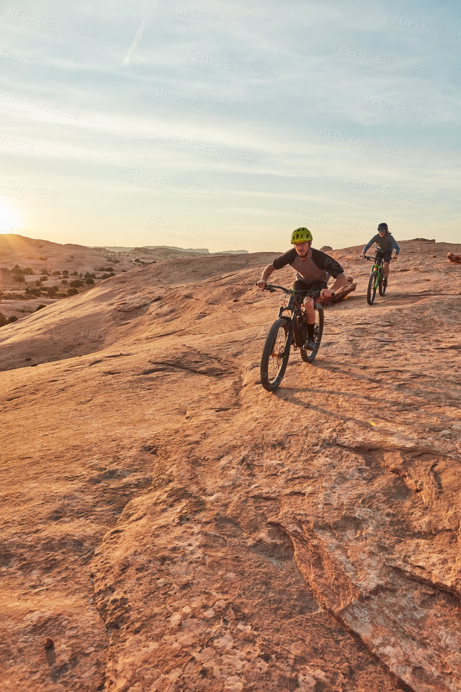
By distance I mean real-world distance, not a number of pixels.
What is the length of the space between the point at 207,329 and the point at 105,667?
9239 millimetres

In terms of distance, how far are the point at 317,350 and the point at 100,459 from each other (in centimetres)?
411

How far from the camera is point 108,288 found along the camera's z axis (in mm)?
19531

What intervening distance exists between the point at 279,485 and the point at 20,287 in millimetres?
41579

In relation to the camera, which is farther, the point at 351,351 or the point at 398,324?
the point at 398,324

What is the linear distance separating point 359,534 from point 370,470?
0.79m

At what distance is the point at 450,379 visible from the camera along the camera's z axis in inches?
235

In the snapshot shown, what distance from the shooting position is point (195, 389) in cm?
673

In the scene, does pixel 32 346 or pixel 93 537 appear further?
pixel 32 346

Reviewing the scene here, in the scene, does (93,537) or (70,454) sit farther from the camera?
(70,454)

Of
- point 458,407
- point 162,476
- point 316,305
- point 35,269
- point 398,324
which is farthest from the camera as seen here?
point 35,269

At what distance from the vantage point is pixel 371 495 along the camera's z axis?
3.64 meters

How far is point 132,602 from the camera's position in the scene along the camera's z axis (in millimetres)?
2779

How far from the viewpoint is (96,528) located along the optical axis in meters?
3.49

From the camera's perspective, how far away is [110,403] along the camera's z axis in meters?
6.40

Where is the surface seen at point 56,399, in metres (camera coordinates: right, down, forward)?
(-2.85, 0.88, 7.02)

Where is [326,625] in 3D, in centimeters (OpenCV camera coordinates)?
(60, 174, 267)

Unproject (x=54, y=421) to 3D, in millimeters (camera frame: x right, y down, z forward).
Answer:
(-2472, 1058, 6012)

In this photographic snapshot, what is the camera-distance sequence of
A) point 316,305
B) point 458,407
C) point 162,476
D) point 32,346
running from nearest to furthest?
point 162,476 < point 458,407 < point 316,305 < point 32,346

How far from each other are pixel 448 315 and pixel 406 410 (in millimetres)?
5586

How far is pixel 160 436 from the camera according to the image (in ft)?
16.1

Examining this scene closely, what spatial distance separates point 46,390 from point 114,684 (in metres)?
6.03

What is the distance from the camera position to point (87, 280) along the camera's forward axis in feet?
141
